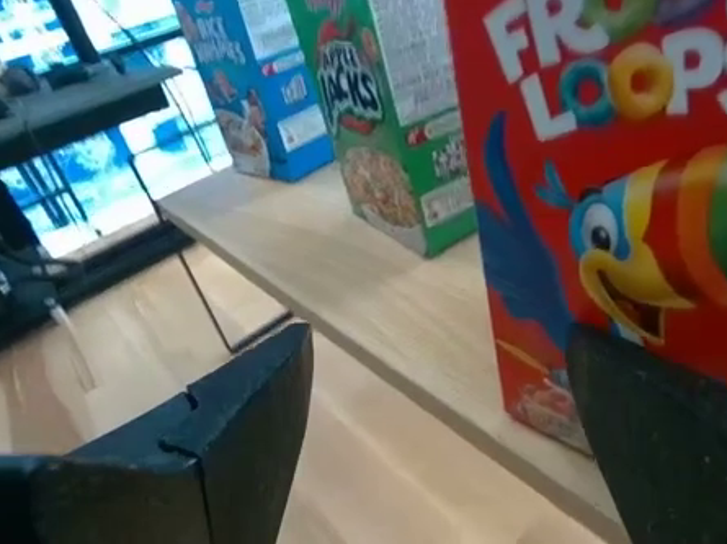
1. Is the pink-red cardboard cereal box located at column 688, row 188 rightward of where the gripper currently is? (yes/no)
yes
